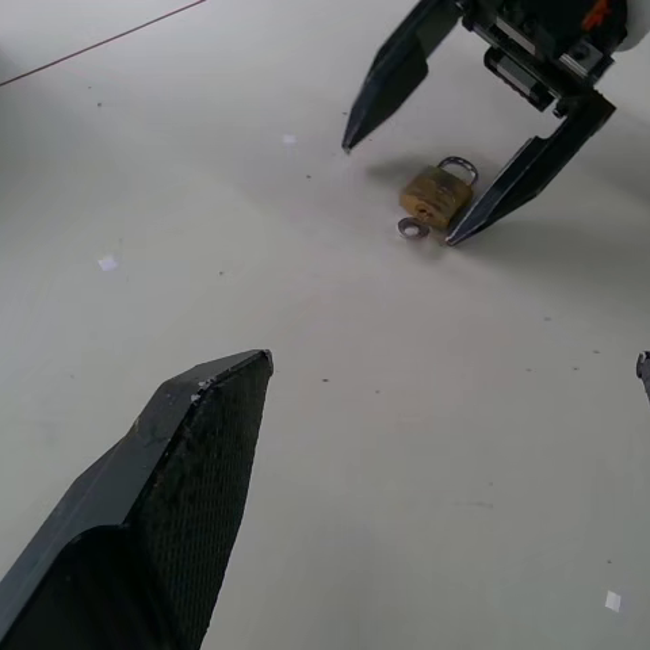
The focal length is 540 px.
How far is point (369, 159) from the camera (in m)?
0.24
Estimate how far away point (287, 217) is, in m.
0.21
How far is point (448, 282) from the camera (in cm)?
20.7
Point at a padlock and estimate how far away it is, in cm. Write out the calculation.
Location: (438, 195)
Opposite edges: (423, 171), (460, 209)
Apparent span = sqrt((460 - 423)^2 + (209 - 171)^2) = 53 px
Physical span ≈ 2.3 cm
Distance from the camera = focal length * physical span / apparent span = 540 * 2.3 / 53 = 23.4 cm
